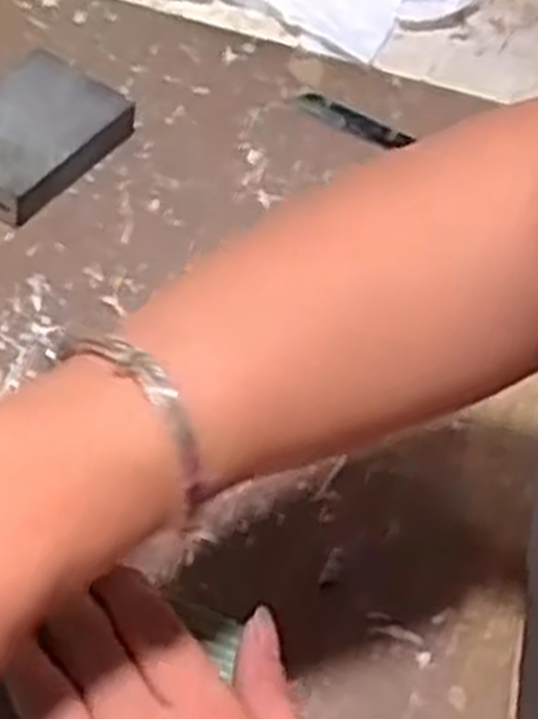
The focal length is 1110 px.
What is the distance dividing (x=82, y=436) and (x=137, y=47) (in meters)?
0.448

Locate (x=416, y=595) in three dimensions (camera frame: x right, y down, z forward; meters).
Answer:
(0.060, 0.097, 0.491)

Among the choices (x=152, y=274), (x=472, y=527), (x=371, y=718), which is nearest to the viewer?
(x=371, y=718)

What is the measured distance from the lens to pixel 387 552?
50.1 cm

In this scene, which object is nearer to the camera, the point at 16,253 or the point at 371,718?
the point at 371,718

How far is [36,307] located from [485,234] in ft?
0.963

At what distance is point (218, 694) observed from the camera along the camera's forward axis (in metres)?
0.340

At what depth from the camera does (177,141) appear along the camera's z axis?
628 mm

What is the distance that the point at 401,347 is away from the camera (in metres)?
0.297

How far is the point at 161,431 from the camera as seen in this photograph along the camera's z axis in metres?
0.286

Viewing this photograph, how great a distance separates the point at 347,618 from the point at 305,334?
0.709 ft

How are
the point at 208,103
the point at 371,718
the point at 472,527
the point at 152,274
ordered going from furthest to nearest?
the point at 208,103
the point at 152,274
the point at 472,527
the point at 371,718

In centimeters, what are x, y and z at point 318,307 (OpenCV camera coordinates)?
(1.3, -1.4, 29.6)

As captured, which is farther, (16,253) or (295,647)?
(16,253)

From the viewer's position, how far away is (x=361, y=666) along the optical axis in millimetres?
468

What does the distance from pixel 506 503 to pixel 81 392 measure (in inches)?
11.09

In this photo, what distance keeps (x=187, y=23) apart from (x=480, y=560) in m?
0.386

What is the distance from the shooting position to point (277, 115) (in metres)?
0.650

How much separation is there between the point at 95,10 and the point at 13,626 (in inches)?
20.15

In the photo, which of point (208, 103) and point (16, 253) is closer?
point (16, 253)

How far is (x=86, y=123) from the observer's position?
595 mm

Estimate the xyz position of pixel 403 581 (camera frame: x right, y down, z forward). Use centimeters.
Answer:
(5.6, 9.2, 49.4)

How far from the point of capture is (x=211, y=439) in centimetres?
29.3
